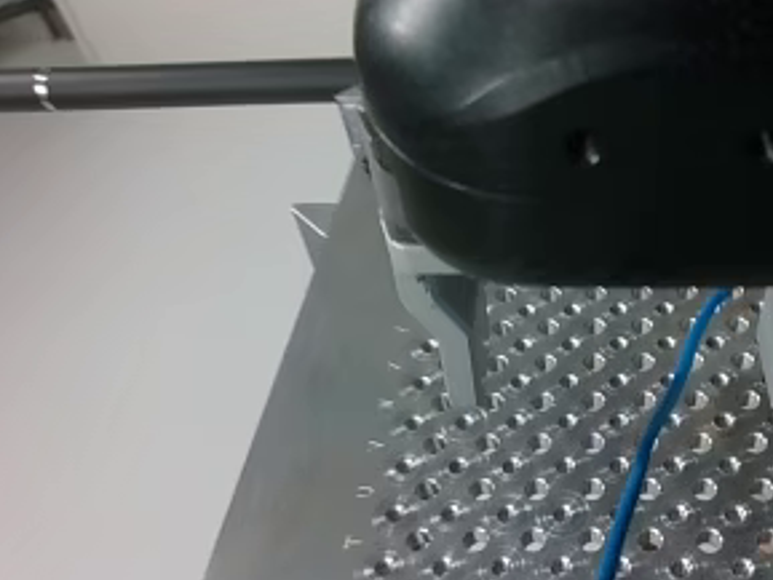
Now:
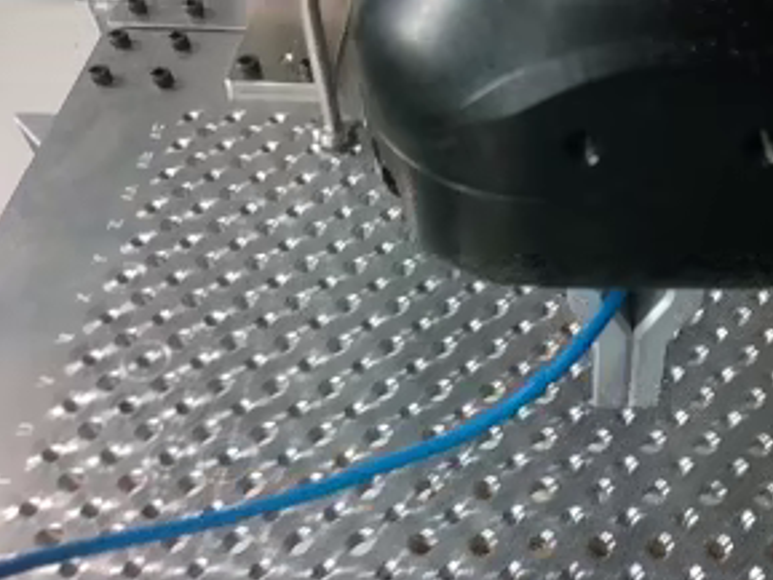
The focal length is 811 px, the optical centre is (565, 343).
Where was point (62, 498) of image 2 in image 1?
[412, 556]
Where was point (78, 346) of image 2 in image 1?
[399, 410]
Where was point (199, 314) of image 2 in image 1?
[504, 376]
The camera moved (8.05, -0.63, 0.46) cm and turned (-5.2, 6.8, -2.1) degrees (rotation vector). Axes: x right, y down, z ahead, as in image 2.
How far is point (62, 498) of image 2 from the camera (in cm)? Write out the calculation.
In image 1: (412, 556)
Lens distortion: small
Corrected for the turn = (412, 556) rotated by (5.2, -6.8, 2.1) degrees = (307, 477)
Shift in x = 307 - 62 = 245 px
Pixels from centre = 307 - 565 = -258 px
Depth = (focal length * move right - pixels from centre * move ahead) / shift = (811 * 8.05 - (-258) * 0.46) / 245 = (6528.55 - (-118.68)) / 245 = 6647.23 / 245 = 27.1 cm
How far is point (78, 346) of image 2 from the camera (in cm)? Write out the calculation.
In image 1: (399, 410)
Lens distortion: small
Corrected for the turn = (399, 410) rotated by (5.2, -6.8, 2.1) degrees = (295, 329)
Shift in x = 295 - 78 = 217 px
Pixels from centre = 295 - 565 = -270 px
Depth = (focal length * move right - pixels from centre * move ahead) / shift = (811 * 8.05 - (-270) * 0.46) / 217 = (6528.55 - (-124.2)) / 217 = 6652.75 / 217 = 30.7 cm
